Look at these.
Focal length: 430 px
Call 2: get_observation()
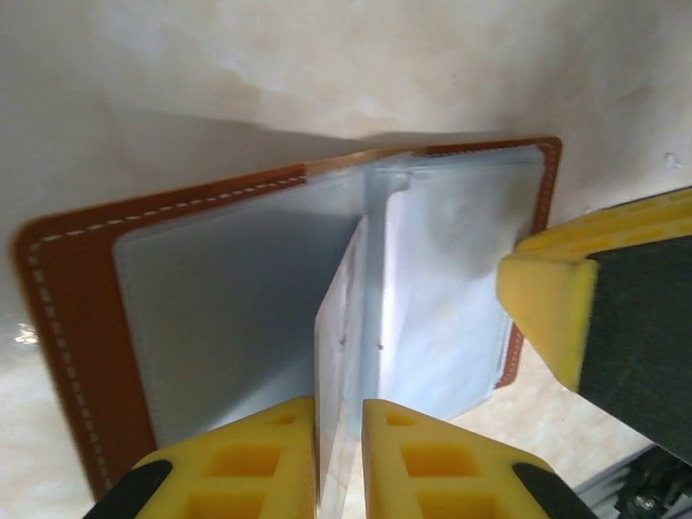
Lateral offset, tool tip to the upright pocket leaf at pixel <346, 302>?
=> 0.1 cm to the right
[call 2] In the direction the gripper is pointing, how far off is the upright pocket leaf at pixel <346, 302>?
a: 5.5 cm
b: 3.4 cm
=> b
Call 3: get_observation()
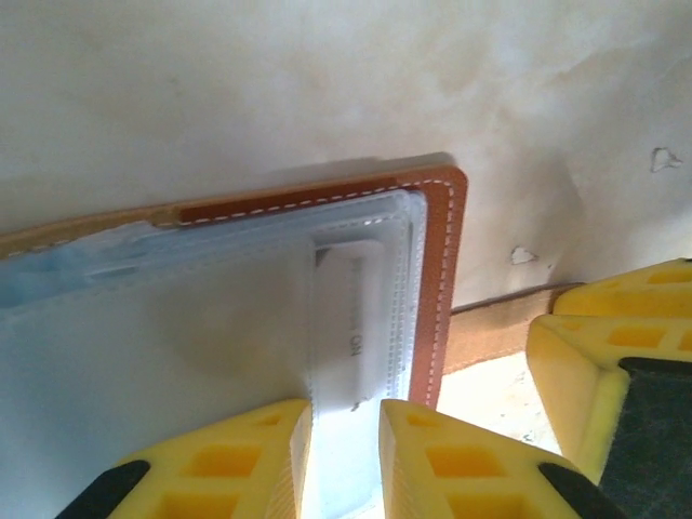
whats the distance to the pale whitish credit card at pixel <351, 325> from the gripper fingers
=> 2.2 cm
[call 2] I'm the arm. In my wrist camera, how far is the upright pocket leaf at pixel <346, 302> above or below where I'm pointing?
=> 0.9 cm up
